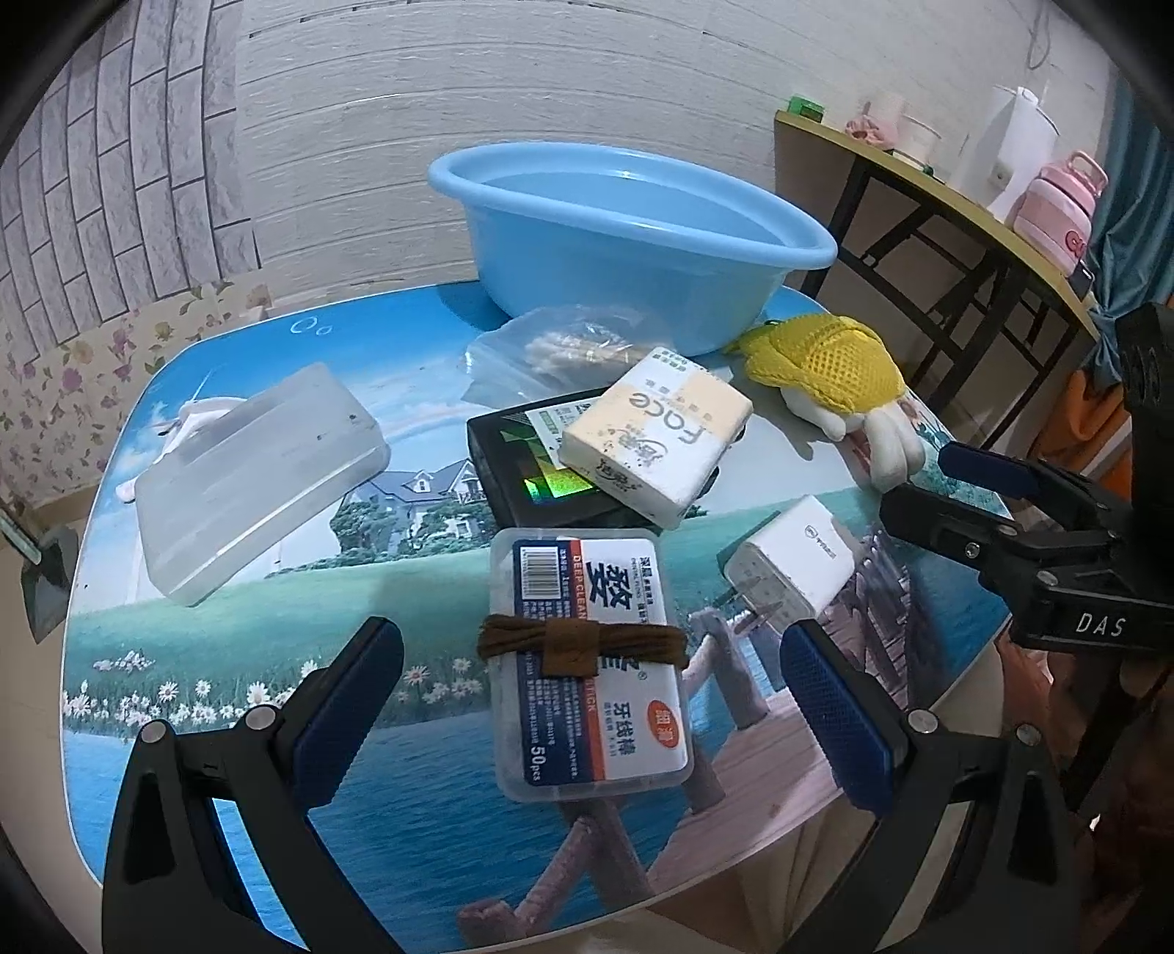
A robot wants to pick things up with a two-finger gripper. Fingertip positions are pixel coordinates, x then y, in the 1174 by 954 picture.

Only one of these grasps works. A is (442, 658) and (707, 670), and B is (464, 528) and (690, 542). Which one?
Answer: A

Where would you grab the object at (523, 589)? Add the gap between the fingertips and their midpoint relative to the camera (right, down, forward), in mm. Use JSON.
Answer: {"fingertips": [[448, 677], [701, 666]], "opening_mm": 80, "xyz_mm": [-3, 57, 130]}

